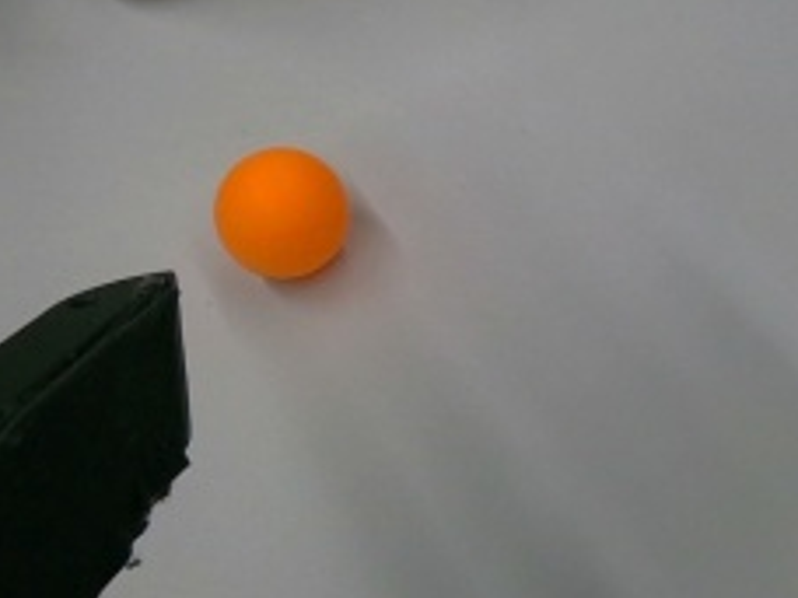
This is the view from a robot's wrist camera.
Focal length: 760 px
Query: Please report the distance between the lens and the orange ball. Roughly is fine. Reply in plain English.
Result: The distance from the camera to the orange ball is 217 millimetres.
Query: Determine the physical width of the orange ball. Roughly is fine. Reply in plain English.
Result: A gripper closing on the orange ball needs an opening of about 39 millimetres.
